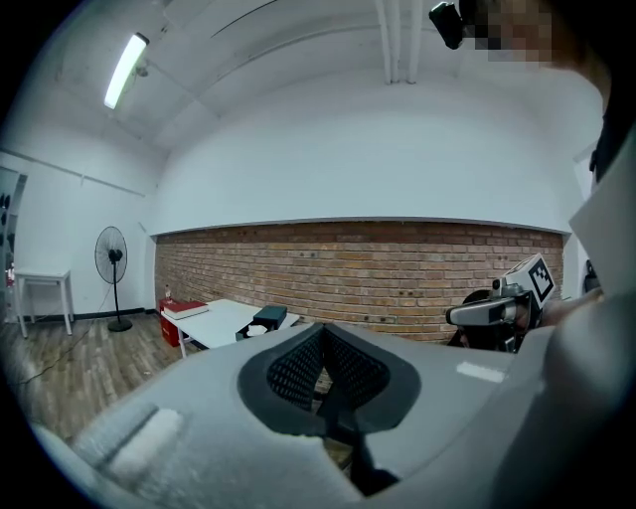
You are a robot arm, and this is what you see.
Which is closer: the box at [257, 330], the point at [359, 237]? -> box at [257, 330]
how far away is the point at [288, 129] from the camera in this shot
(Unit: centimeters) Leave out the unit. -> 104
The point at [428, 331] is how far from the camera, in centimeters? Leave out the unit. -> 79
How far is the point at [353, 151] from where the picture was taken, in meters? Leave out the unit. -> 0.87
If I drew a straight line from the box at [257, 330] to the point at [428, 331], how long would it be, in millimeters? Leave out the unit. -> 1039
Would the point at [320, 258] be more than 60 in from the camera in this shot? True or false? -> false
